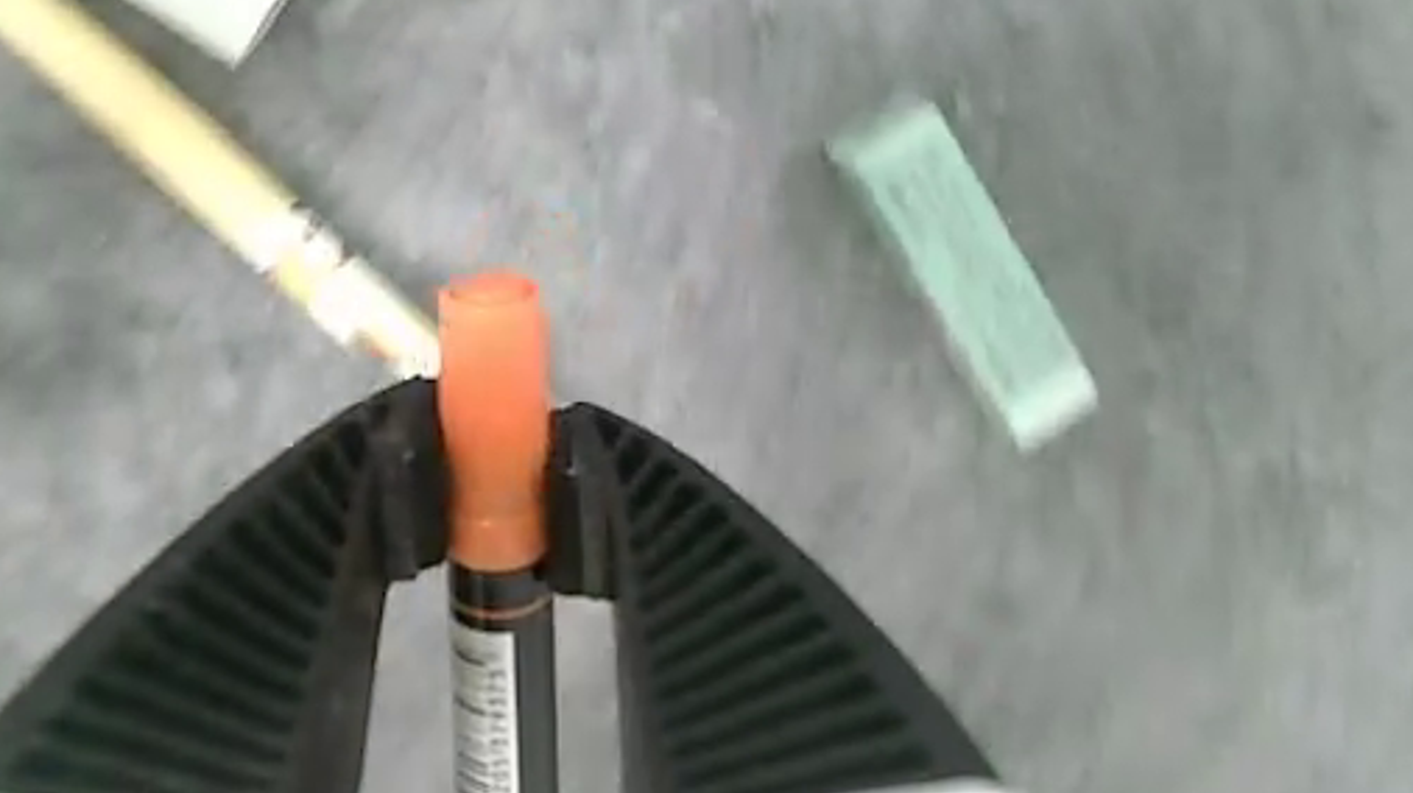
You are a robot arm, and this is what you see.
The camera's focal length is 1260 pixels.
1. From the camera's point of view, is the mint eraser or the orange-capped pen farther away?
mint eraser
